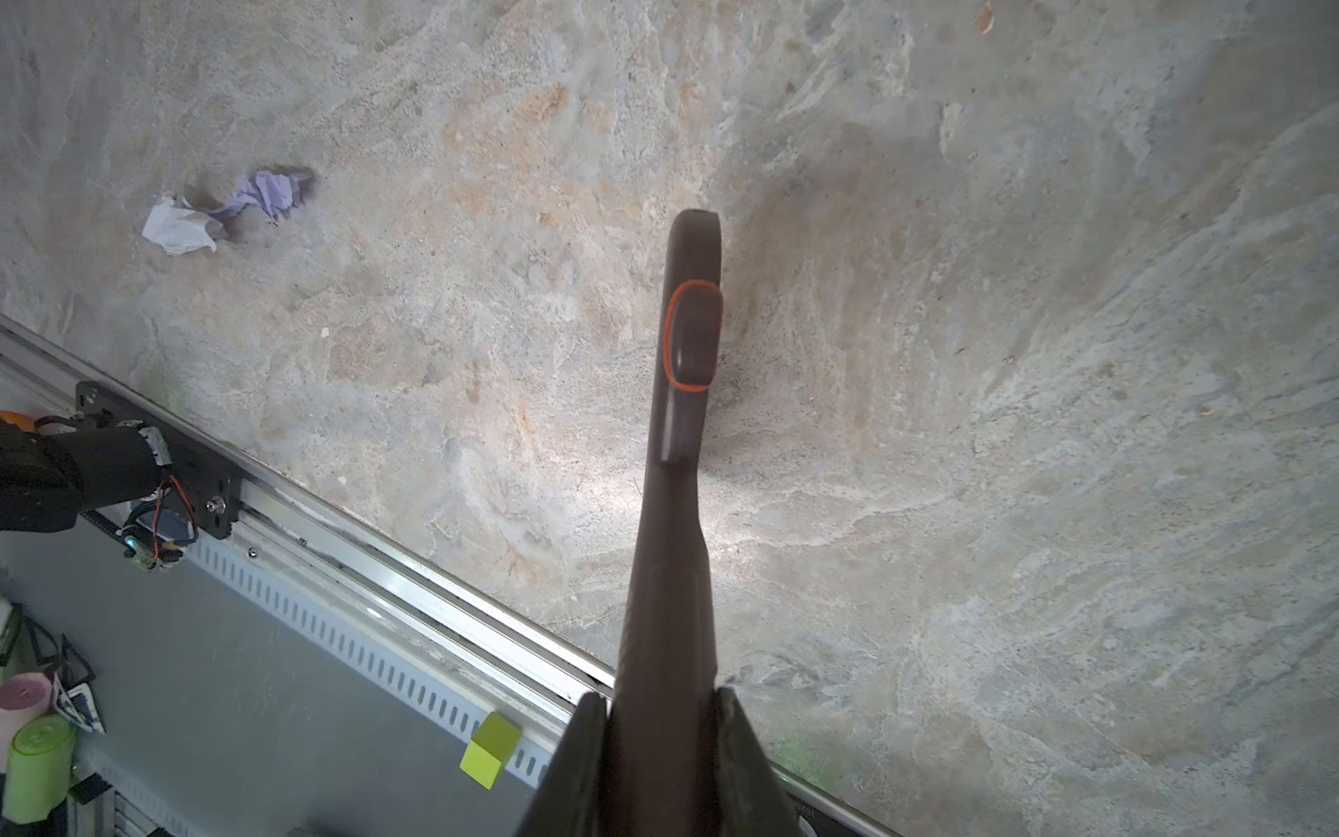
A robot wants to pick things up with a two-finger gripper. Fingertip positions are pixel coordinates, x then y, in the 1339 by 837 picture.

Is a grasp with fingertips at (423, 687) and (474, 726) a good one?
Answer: No

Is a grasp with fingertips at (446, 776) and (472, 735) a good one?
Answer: No

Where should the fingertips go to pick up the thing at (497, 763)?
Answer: [[474, 717], [527, 759]]

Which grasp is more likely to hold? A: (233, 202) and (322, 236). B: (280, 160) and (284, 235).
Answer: B

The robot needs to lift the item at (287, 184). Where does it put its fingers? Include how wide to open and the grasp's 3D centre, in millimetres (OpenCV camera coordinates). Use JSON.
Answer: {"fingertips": [[278, 235], [280, 159]], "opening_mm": 49, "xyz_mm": [-269, -177, 346]}

